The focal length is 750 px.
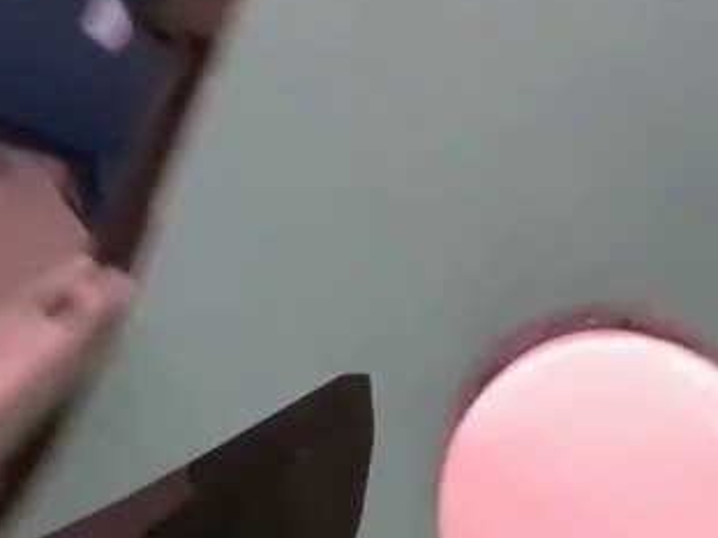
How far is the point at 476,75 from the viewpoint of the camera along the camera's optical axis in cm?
22.7

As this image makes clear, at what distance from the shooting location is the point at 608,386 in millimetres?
90

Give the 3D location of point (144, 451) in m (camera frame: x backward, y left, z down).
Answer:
(-0.248, 0.065, 0.057)

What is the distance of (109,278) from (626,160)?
0.16m

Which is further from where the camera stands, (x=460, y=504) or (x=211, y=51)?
(x=211, y=51)

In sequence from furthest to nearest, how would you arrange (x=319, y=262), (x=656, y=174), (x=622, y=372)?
(x=319, y=262)
(x=656, y=174)
(x=622, y=372)

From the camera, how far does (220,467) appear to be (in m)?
0.08

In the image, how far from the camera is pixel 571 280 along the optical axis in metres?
0.21

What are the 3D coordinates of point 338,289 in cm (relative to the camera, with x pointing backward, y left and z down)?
(-23.4, 0.5, 0.6)

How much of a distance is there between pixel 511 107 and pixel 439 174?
0.03 metres

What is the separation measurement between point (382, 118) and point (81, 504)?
153 millimetres

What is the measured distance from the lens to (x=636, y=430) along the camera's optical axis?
8.9 cm

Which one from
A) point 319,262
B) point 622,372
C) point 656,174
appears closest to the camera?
point 622,372

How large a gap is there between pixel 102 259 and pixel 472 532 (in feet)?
0.62

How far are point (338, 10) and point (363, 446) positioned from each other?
0.583 feet

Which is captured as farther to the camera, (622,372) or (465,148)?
(465,148)

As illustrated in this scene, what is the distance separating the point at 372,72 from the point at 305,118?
1.01 inches

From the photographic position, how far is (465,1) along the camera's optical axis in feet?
0.76

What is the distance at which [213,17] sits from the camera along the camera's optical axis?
256mm

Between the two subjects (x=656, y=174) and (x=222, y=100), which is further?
(x=222, y=100)

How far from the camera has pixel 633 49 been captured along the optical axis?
8.40 inches

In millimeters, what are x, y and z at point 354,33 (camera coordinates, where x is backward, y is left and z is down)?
(-241, 1, -75)

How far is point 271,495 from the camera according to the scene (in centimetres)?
7.5
